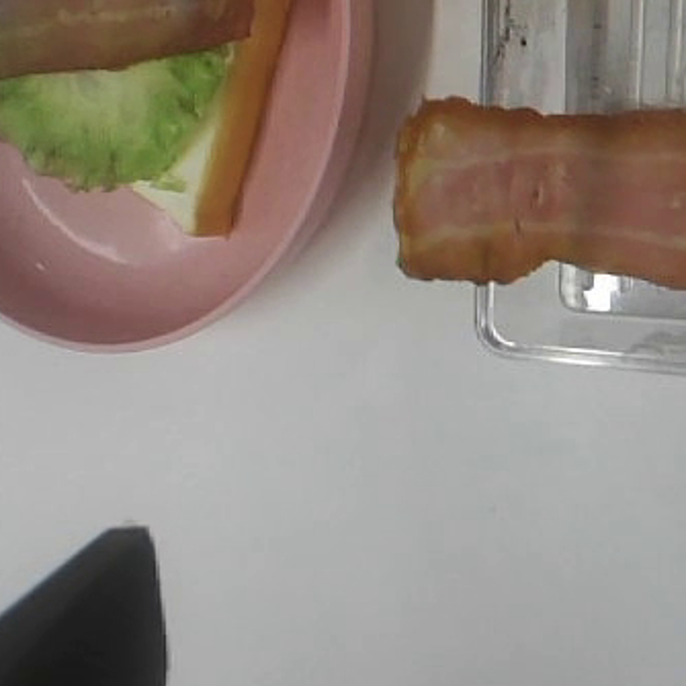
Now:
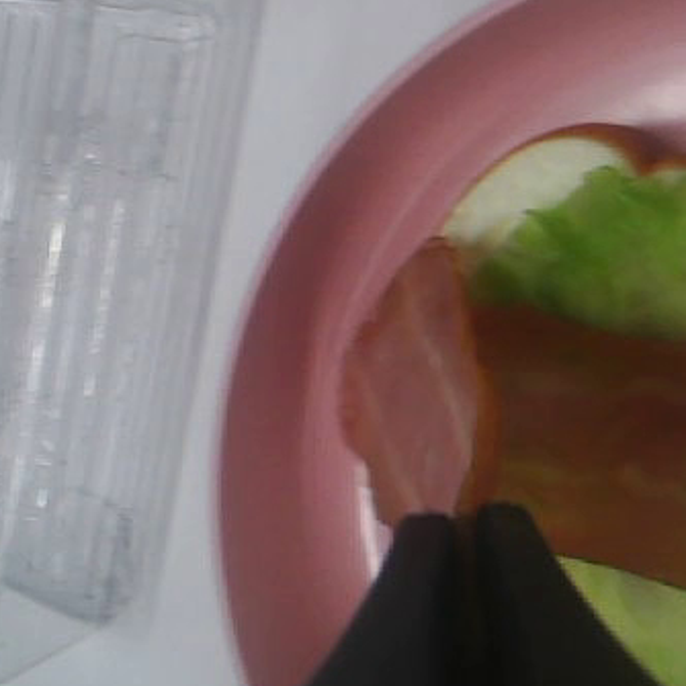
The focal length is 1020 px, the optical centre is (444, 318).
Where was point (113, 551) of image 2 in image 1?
out of view
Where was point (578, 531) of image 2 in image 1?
[48, 58]
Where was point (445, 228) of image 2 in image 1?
out of view
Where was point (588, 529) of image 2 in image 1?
[52, 54]
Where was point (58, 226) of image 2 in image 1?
out of view
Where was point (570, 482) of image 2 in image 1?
[37, 31]
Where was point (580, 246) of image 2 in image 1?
out of view
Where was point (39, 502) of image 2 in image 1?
out of view
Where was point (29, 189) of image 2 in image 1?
out of view
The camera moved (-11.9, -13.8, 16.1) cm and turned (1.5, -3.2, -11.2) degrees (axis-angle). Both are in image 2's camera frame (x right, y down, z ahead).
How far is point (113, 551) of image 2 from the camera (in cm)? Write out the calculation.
Match in image 1: out of view, so can't triangulate
Estimated depth ≈ 28.3 cm
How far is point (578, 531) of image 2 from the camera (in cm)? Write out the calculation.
Match in image 1: (48, 58)
Lens distortion: small
Corrected for the turn = (48, 58) rotated by (-1.5, 3.2, 11.2) degrees = (168, 26)
Parallax in y = 26 - 531 = -505 px
Pixels from centre = 26 - 318 = -292 px
Depth = (focal length · move down - pixels from centre · move ahead) / parallax = (1020 · (-13.8) - (-292) · 16.1) / (-505) = (-14076 - (-4701.2)) / (-505) = -9374.8 / (-505) = 18.6 cm
